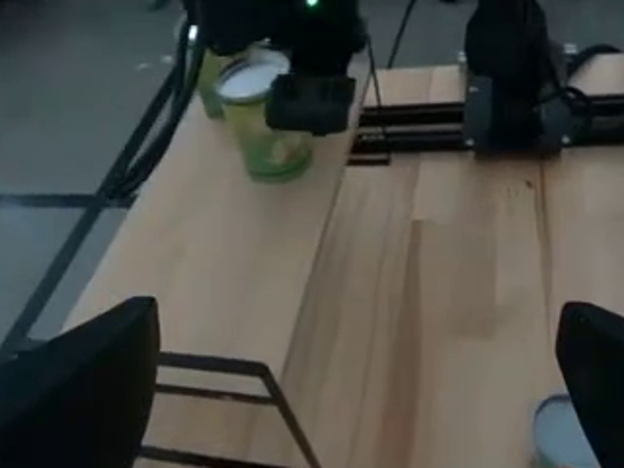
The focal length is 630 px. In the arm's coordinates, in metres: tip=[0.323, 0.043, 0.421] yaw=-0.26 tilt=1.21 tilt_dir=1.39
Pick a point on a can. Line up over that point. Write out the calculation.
Can: at (566, 463)
Spot straight below the gripper: below the image
Gap right in the image ~ 0.093 m
Gap up in the image ~ 0.156 m
Image right, in the arm's axes = (cos(yaw), sin(yaw)) = (cos(-0.26), sin(-0.26)) = (0.966, -0.257)
Image up, in the arm's axes = (-sin(yaw), cos(yaw)) = (0.257, 0.966)
Move = gap right * image right + gap up * image up = 0.093 * (0.966, -0.257) + 0.156 * (0.257, 0.966) = (0.130, 0.127) m
Goal = tip + move = (0.323, 0.043) + (0.130, 0.127) = (0.453, 0.170) m
Distance to move = sqrt(0.130**2 + 0.127**2) = 0.182 m
Already lined up (within 0.02 m)? 0.182 >= 0.02, so no
